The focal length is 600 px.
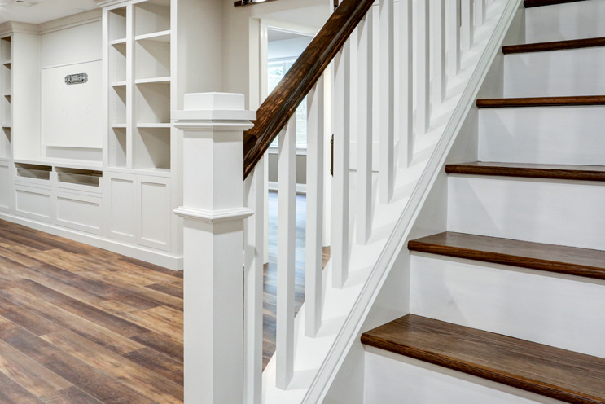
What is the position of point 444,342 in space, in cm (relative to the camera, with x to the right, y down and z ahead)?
(31, 31, 148)

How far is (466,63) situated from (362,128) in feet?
2.02

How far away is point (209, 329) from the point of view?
4.02 feet

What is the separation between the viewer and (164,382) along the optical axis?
8.48 ft

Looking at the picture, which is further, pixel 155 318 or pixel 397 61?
pixel 155 318

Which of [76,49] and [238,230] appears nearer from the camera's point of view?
[238,230]

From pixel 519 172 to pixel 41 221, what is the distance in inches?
212

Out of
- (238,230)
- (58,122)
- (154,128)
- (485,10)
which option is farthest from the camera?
(58,122)

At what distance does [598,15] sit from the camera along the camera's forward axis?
2.24m

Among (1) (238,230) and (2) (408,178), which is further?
(2) (408,178)

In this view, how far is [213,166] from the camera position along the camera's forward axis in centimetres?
117

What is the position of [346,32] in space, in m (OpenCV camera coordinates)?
(0.10, -0.41, 1.43)

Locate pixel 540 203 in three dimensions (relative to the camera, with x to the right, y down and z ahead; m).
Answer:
(0.60, -0.01, 1.68)

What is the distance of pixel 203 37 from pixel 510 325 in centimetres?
376

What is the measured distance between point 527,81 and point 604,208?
672mm

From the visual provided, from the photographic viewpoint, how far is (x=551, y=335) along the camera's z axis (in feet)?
4.88

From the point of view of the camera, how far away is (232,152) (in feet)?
3.94

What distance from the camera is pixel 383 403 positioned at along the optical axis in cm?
152

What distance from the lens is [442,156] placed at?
178 cm

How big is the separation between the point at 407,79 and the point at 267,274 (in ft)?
10.1

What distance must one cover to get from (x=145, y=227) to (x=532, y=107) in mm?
3546

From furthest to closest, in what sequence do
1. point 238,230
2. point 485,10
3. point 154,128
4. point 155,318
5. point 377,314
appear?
point 154,128, point 155,318, point 485,10, point 377,314, point 238,230

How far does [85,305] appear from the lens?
141 inches
